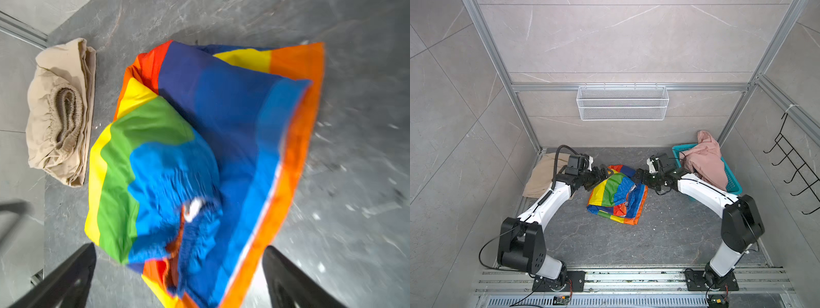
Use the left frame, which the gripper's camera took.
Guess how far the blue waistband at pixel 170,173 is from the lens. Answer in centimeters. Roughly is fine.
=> 15 cm
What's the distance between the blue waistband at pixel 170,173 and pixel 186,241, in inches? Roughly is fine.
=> 3 in
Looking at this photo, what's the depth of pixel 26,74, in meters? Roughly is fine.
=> 0.46 m
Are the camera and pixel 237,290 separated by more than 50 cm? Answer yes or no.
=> no
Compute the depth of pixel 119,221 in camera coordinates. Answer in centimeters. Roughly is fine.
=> 20 cm
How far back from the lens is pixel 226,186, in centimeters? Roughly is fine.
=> 19 cm
